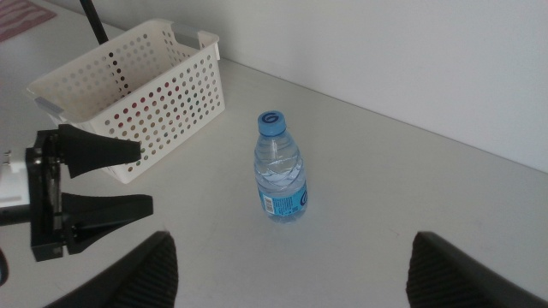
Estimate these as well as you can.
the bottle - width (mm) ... 58
